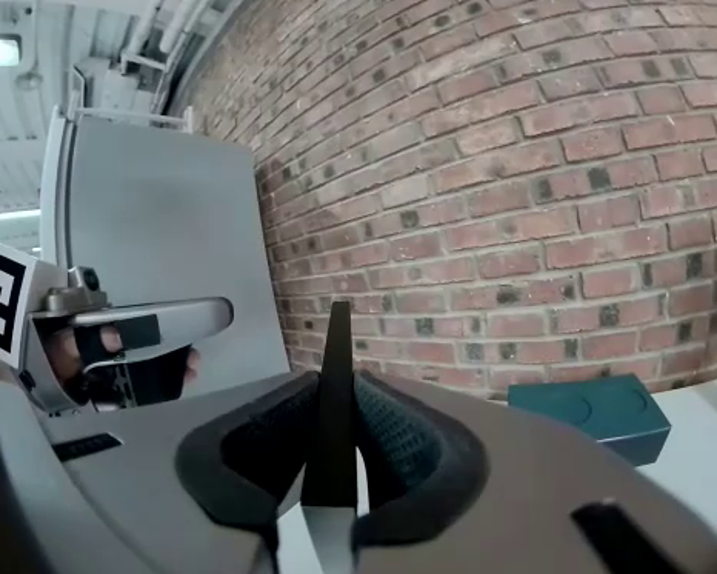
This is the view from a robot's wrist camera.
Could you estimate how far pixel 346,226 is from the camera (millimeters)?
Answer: about 579 millimeters
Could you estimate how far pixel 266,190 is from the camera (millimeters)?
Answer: about 722 millimeters
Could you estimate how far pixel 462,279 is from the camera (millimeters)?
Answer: about 459 millimeters
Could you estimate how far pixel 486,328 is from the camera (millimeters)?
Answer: about 453 millimeters
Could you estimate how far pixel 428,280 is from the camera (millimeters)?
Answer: about 499 millimeters
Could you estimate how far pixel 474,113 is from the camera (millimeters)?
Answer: about 361 millimeters
